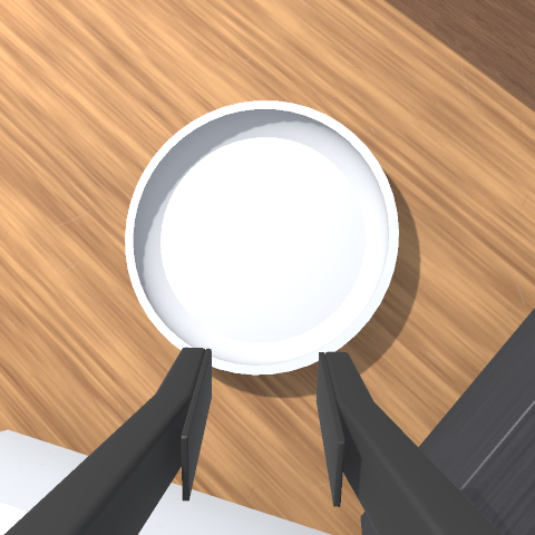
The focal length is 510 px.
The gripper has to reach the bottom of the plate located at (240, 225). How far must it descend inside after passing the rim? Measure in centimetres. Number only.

1.2

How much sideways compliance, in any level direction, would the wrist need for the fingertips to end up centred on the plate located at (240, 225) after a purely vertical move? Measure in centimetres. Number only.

5.8

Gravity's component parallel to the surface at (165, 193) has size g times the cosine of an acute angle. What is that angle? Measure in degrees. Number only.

55

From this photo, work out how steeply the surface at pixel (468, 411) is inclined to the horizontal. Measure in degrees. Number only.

90

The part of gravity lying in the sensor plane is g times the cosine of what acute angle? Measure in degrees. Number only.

80

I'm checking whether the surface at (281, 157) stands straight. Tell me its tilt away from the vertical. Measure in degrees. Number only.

90

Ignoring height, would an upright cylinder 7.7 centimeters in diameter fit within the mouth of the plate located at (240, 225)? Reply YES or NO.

YES

